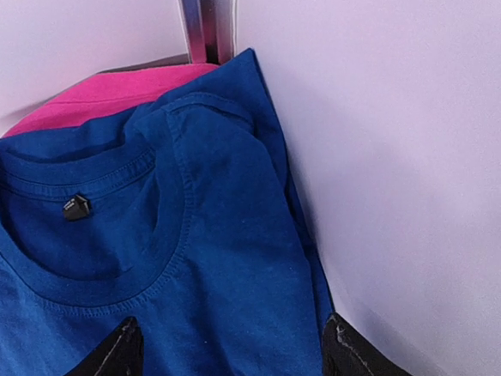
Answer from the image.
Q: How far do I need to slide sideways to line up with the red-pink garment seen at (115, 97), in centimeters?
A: left: 8.3 centimetres
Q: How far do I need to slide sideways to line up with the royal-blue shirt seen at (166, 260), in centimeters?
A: left: 3.6 centimetres
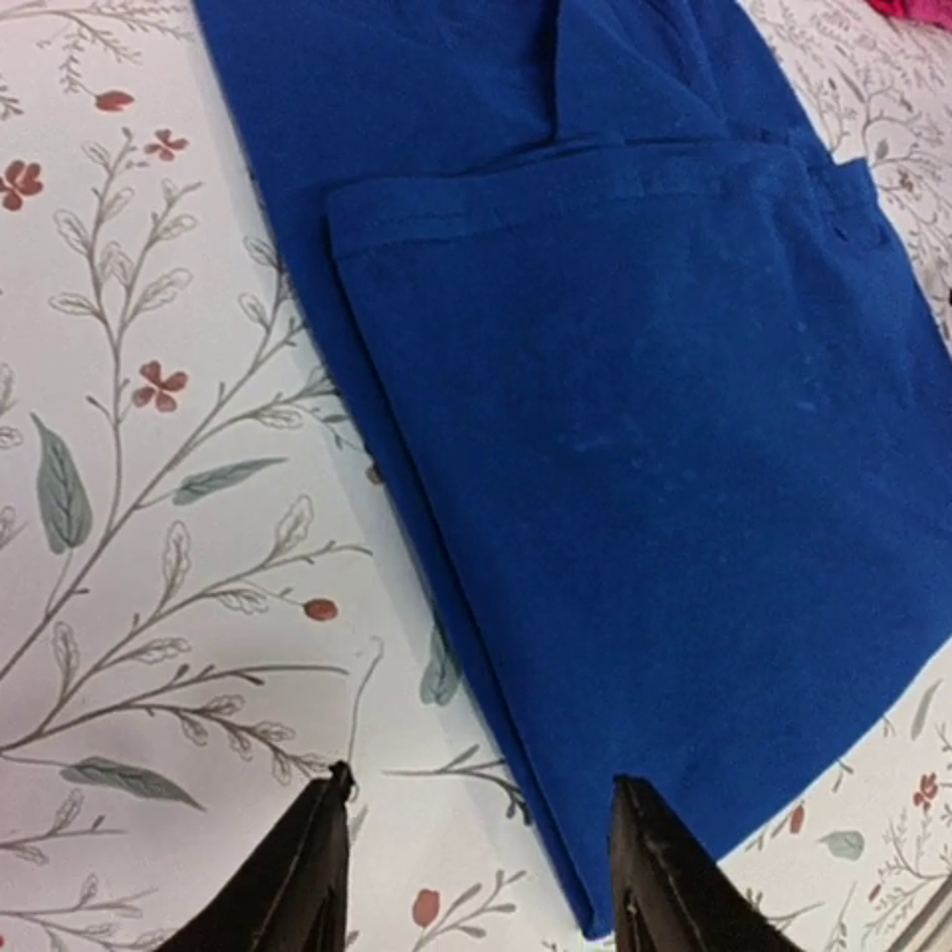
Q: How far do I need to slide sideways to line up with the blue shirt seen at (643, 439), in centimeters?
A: right: 4.7 centimetres
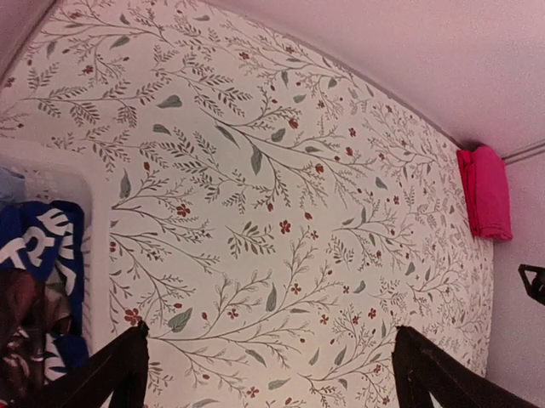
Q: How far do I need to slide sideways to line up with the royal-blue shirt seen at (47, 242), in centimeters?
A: left: 15.9 centimetres
